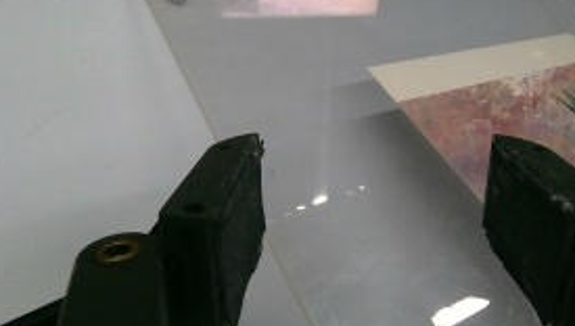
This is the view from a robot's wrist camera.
Operator: Going by depth from the camera, is the point at (19, 128) the nearer one relative to the point at (496, 180)? Write 1 for yes and 0 for no.
Robot: 0
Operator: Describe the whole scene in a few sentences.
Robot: Two black gripper jaws reach in from the bottom of the view over a smooth, shiny grey surface that looks clear or glossy. A picture in pinkish and reddish tones with a cream border lies on the right, and part of another pinkish image shows at the top. A plain white area fills the left side, and bright spots of light reflect near the bottom.
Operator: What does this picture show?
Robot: It shows a pair of black gripper jaws above a glossy grey surface, with a colourful, cream-edged picture on the right.
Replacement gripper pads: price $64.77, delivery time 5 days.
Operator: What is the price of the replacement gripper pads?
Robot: The replacement gripper pads cost $64.77.
Operator: Which one is more in the foreground, the point at (281, 239) or the point at (285, 92)?
Robot: point at (281, 239)
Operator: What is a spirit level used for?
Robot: A spirit level is used to check whether a surface is perfectly horizontal or vertical.
Operator: Along the viewing direction, how far away is the point at (542, 233) (inches)? Round it. Leave out the unit.
Robot: 3
Operator: From the camera, how far is the point at (118, 88) (inches)? Round it. Leave out the unit.
Robot: 7
